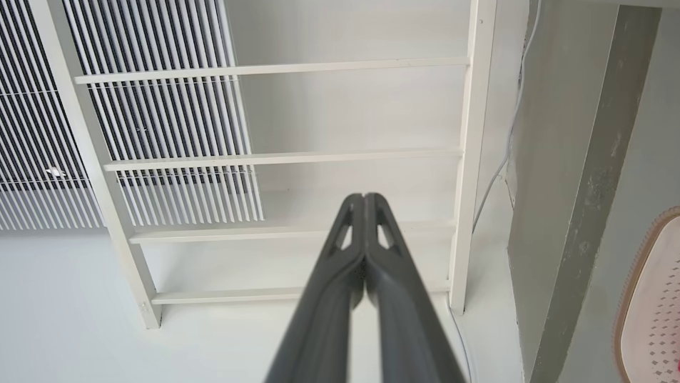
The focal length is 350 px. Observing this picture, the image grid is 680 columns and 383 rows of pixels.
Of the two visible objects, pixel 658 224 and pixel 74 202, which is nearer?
pixel 658 224

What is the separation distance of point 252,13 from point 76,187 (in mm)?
743

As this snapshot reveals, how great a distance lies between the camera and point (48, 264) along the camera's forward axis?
1106 millimetres

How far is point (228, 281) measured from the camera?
3.414 ft

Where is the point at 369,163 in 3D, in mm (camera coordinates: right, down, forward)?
(89, -83, 1021)

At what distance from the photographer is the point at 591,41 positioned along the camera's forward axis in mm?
560

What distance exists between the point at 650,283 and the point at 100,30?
1.089 metres

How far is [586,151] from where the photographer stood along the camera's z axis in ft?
1.974

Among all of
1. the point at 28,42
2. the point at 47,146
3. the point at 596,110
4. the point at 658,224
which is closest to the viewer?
the point at 658,224

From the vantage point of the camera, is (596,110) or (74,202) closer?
(596,110)

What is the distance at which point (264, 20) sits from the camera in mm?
877

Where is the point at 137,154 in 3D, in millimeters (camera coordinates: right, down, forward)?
(-510, -93, 893)

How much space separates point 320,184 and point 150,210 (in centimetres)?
47.1

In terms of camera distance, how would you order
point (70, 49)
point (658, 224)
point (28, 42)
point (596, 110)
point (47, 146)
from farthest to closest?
point (47, 146), point (28, 42), point (70, 49), point (596, 110), point (658, 224)

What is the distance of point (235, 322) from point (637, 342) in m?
0.917

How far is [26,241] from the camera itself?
3.715 ft

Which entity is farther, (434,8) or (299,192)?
(299,192)

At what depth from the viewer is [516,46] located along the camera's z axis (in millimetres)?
839

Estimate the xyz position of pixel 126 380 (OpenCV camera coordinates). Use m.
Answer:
(-0.586, 0.519, 0.984)

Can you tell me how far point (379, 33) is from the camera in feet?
2.891

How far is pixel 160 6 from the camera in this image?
0.726 metres

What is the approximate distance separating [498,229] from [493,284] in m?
0.158

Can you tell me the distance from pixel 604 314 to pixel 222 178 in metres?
0.914
